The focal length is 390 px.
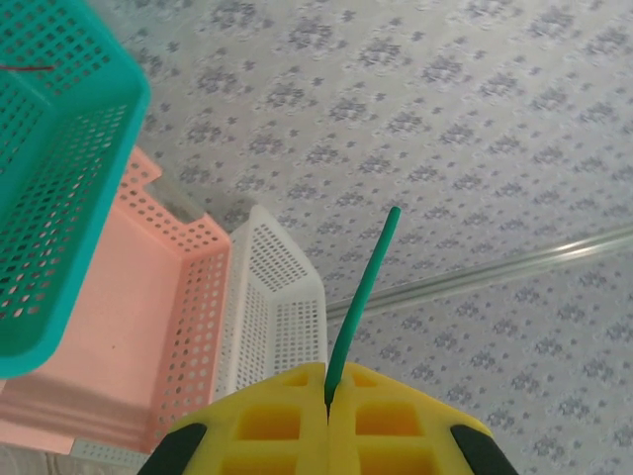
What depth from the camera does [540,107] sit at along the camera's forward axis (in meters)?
0.548

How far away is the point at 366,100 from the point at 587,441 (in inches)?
27.53

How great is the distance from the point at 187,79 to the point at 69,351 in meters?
0.332

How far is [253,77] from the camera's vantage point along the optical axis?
1.580 feet

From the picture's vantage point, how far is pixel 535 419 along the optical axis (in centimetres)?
72.6

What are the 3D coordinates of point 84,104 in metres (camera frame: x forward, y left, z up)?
(0.434, 0.267, 0.151)

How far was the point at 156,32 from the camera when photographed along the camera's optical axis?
428mm

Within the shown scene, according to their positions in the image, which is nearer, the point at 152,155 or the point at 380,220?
the point at 152,155

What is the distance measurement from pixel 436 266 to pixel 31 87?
2.555 ft

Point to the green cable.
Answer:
[362,297]

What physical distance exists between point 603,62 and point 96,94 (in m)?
0.626

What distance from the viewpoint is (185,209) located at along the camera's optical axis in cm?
49.5

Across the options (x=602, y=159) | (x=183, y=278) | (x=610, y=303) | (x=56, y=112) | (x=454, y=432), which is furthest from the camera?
(x=610, y=303)

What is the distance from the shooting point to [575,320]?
781 millimetres

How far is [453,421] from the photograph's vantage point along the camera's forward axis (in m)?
0.064

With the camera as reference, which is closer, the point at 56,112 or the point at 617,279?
the point at 56,112

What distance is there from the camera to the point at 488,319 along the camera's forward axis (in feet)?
2.803

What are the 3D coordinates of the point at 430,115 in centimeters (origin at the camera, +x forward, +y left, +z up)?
(54.5, -15.4, 17.3)
